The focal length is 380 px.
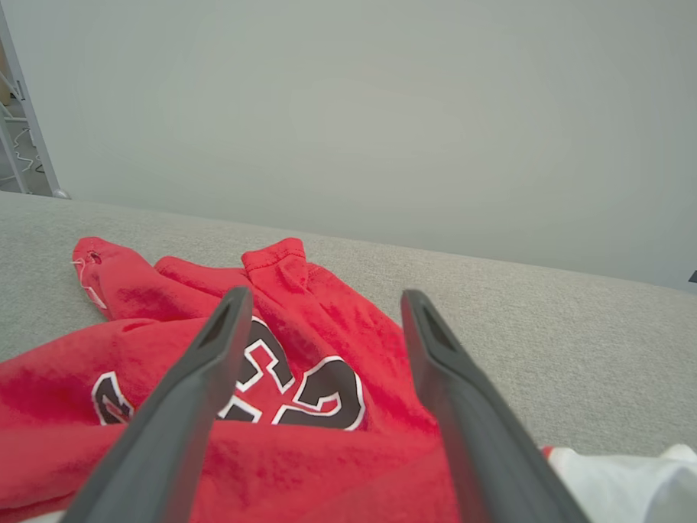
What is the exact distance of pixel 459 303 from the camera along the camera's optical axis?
0.323 meters

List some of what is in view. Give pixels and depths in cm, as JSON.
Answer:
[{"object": "red fabric", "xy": [129, 296], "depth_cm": 23.0}]

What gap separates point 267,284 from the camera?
0.268 metres

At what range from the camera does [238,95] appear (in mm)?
562

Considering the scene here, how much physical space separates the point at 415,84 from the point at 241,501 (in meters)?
0.513

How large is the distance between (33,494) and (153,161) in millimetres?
634

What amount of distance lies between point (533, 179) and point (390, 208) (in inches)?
7.92

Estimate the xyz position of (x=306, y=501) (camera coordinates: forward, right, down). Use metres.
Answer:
(0.144, -0.016, 0.094)

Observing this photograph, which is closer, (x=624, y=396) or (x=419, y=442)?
(x=419, y=442)

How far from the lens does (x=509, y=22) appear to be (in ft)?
1.508

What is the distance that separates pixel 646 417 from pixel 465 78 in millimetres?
420

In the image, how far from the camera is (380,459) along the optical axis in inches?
6.24

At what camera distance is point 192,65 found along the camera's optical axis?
550 millimetres

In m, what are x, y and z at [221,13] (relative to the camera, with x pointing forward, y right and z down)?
(0.506, -0.177, -0.346)

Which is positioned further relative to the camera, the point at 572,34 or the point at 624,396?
the point at 572,34

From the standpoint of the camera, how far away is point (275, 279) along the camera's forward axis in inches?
10.83

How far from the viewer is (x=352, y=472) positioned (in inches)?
6.04

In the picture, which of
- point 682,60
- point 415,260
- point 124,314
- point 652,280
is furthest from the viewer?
point 652,280
